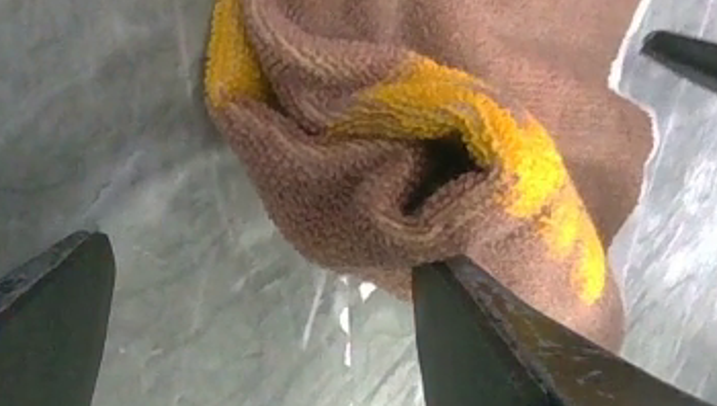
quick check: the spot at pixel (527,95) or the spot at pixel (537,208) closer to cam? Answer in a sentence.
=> Of the spot at pixel (537,208) and the spot at pixel (527,95), the one nearer the lens is the spot at pixel (537,208).
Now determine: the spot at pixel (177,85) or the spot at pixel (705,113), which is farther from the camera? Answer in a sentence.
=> In terms of distance to the camera, between the spot at pixel (177,85) and the spot at pixel (705,113) the larger belongs to the spot at pixel (705,113).
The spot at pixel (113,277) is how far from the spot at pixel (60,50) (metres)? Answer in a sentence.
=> The spot at pixel (60,50) and the spot at pixel (113,277) sit about 0.042 m from each other.
